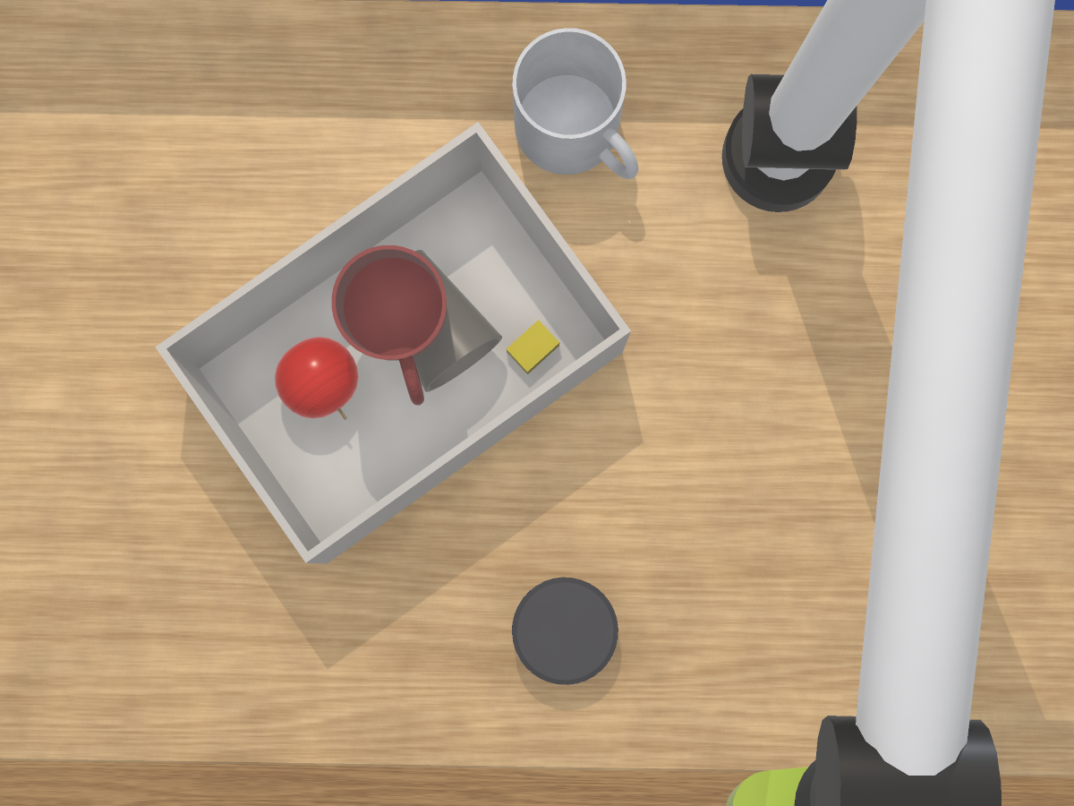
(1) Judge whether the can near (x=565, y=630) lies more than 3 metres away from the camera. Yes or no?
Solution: No
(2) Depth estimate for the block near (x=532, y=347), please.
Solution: About 1.30 metres
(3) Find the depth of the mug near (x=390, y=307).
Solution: About 1.24 metres
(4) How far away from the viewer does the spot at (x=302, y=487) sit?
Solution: About 1.31 metres
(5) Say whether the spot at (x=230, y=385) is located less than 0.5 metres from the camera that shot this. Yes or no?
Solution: No
